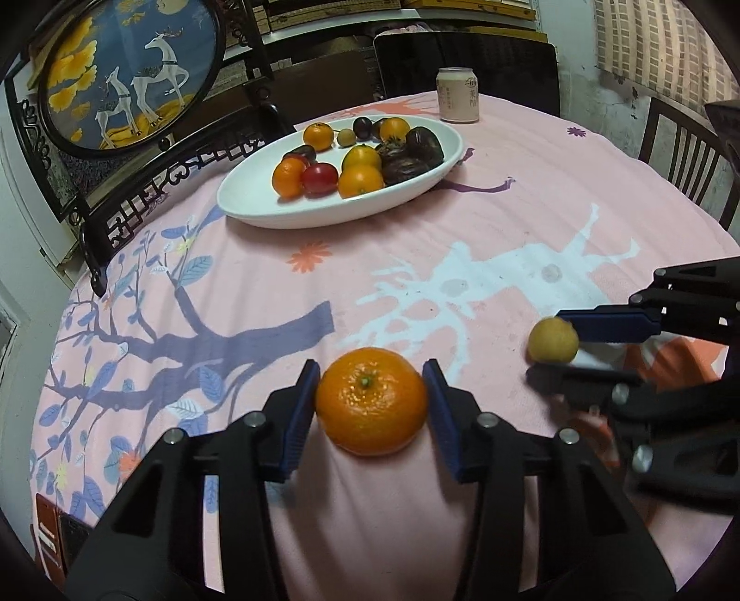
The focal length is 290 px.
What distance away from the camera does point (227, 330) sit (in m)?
0.165

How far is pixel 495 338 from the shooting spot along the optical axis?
0.134 metres

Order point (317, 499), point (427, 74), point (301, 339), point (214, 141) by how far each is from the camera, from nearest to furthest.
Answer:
point (317, 499) < point (301, 339) < point (214, 141) < point (427, 74)

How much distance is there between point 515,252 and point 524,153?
183mm

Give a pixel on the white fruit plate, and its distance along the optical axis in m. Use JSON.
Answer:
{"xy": [259, 199], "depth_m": 0.267}

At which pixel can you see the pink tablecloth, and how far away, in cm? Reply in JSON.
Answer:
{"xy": [416, 259], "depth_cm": 18.0}

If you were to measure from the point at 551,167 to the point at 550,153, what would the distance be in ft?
0.148

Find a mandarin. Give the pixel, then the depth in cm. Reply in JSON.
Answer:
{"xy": [371, 400], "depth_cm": 9.5}

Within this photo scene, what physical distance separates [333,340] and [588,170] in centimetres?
31.9

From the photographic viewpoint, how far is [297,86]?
84.6 cm

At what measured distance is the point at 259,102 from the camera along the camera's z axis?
35.3cm

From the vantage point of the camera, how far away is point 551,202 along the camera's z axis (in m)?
0.198

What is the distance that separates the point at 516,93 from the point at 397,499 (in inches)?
75.44

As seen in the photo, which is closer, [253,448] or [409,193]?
[253,448]

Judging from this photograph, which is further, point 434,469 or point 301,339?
point 301,339

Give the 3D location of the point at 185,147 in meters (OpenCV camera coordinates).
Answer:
(-0.272, -0.215, 0.314)

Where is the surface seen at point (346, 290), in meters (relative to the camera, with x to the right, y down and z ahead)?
(-0.014, -0.002, 0.172)

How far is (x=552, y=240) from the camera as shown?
6.72 inches

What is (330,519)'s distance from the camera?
89 mm

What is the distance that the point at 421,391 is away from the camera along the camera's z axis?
0.104m
